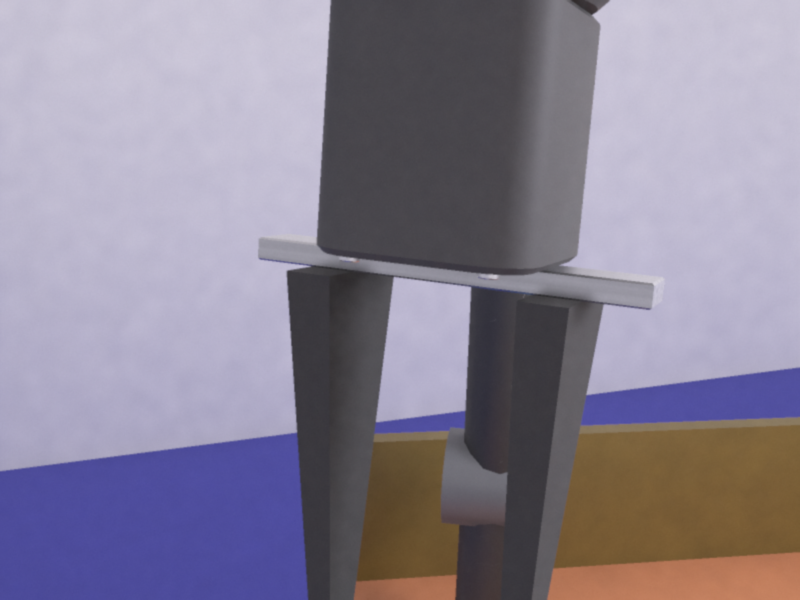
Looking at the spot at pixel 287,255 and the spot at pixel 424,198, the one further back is the spot at pixel 287,255.
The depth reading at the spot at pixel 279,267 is 3.126 m.
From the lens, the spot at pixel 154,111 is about 2.849 m away.
